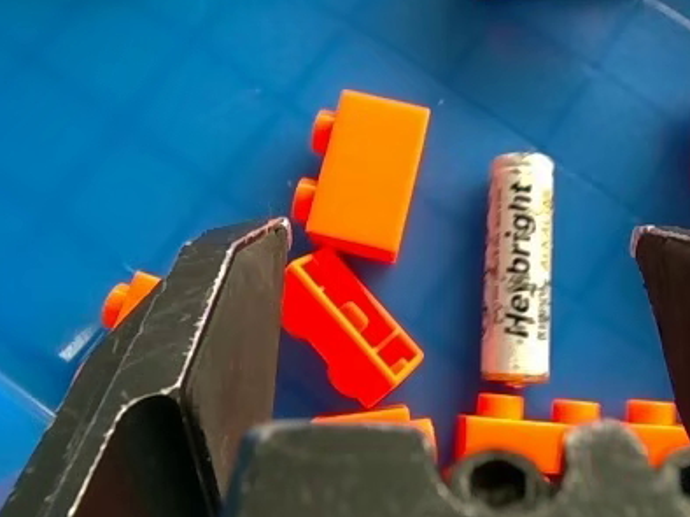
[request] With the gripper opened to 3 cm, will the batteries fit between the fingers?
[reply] yes
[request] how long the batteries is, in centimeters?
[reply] 5.2 cm
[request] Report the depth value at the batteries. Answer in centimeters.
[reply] 15.3 cm
